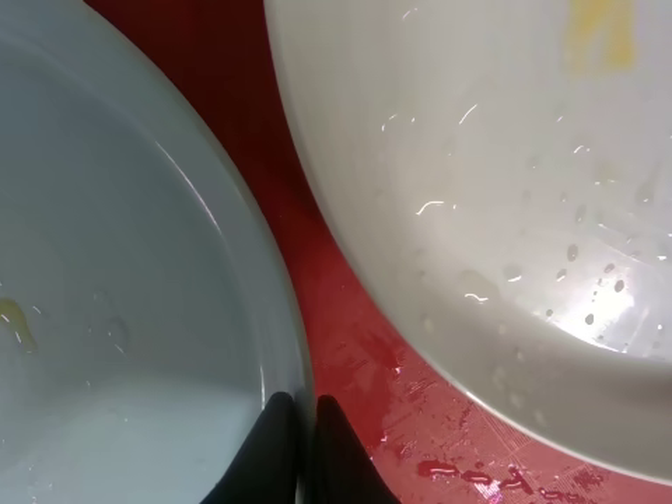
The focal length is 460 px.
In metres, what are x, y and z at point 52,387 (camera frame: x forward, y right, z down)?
(0.108, -0.071, 0.034)

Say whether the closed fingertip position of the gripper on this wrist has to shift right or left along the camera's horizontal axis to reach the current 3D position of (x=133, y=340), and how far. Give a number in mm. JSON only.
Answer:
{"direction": "left", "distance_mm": 41}

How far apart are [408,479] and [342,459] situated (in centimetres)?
5.8

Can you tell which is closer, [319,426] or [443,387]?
[319,426]

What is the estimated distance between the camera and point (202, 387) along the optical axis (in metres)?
0.108

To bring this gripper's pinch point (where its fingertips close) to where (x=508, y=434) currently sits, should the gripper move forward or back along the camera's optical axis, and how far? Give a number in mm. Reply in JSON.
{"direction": "forward", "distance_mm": 18}

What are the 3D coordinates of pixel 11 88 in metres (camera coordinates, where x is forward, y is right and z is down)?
(0.092, -0.070, -0.035)

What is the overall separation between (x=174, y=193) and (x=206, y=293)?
2.4 cm

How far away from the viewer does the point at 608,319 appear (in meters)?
0.102

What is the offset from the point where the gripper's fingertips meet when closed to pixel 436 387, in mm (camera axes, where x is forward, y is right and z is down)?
(15, 31, -3)

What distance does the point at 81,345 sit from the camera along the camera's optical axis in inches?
4.17

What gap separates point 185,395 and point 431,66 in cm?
9.2

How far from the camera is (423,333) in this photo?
85 millimetres

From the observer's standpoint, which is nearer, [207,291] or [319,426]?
[319,426]

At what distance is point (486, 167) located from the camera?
9.2 centimetres

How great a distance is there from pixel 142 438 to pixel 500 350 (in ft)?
0.292

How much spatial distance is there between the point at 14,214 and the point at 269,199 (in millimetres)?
59

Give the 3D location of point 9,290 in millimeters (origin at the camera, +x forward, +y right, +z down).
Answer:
(102, -78, 9)

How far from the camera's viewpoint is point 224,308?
0.104 m

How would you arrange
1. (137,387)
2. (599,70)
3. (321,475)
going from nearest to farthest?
(321,475), (599,70), (137,387)

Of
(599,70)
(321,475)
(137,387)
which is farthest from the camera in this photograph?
(137,387)

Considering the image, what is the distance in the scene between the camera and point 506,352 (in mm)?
99

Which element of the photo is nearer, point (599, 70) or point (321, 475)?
point (321, 475)

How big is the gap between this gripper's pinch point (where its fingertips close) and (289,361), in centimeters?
1.4

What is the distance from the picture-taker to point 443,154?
0.091 meters

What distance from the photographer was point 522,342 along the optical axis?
10.1 centimetres
